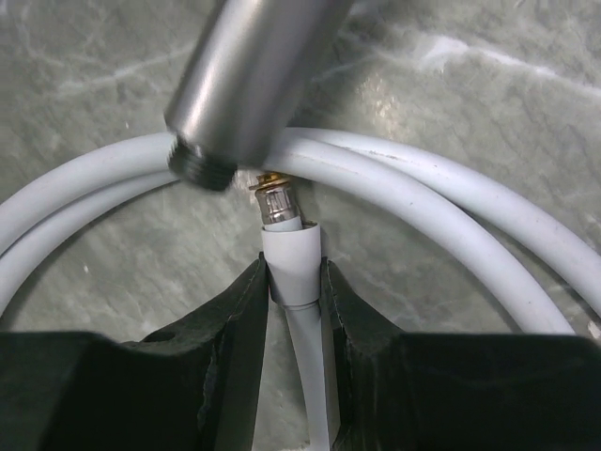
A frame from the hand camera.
**Question:** What's the camera's distance to point [25, 285], in inches? Reply in plain English.
**Answer:** Maybe 7.1 inches.

**Question:** How much further away from here is point [440, 318] than point [252, 428], in inches? Reply in plain English.
**Answer:** Point [440, 318] is farther by 1.5 inches.

**Question:** How far is point [408, 177] from where the picture was taken, in inches? Reply in plain English.
**Answer:** Its depth is about 5.1 inches.

**Question:** Tell me the distance from the viewpoint to point [454, 173]. Use inches. Reply in plain English.
**Answer:** It's 5.1 inches away.

**Question:** Quick one: depth of point [498, 225], in inches? Reply in plain English.
**Answer:** 5.2 inches from the camera.

**Question:** Does point [264, 309] fall at a range of less than 3 inches from the camera?
**Answer:** no

**Question:** distance from point [408, 177] to point [264, 309], in inches? Reply in plain English.
**Answer:** Straight line: 2.8 inches.

